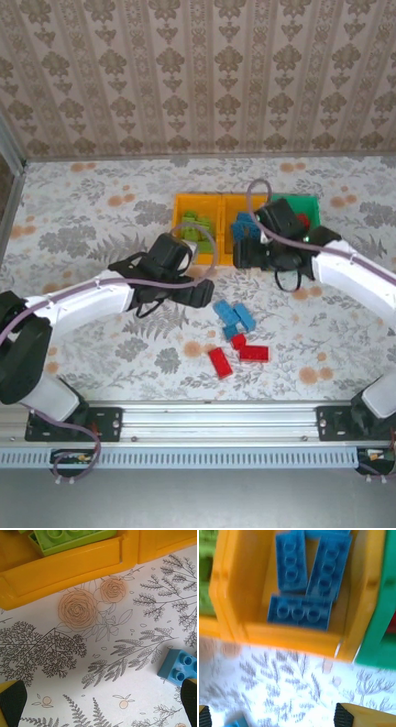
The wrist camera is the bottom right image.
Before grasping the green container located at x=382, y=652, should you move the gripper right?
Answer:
yes
